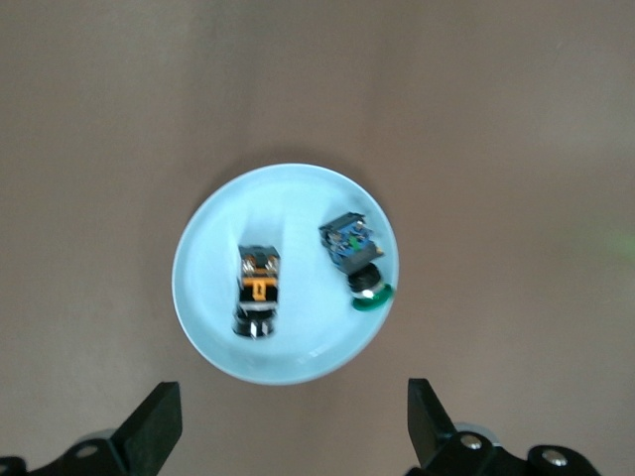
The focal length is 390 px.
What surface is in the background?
It is a plain, smooth brownish surface with a slight sheen.
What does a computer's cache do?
It keeps often-used data close at hand so that it can be reached faster.
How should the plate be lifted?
Keep it level so that the items on it don't slide off.
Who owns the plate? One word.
Unknown
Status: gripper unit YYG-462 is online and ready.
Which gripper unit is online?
Unit YYG-462
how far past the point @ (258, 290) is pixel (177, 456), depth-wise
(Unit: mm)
Roughly 48 mm
